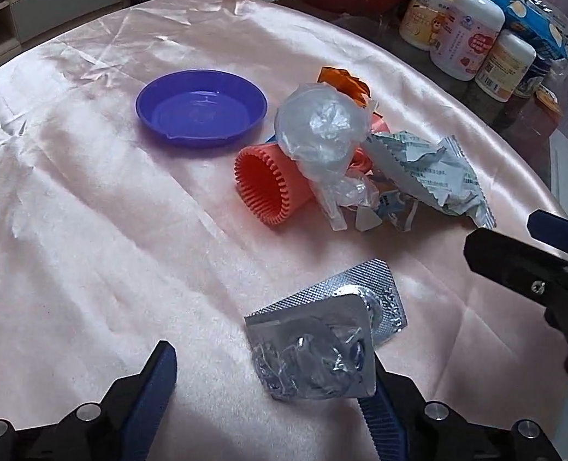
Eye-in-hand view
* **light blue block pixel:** Light blue block not visible
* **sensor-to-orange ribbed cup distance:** 159 millimeters
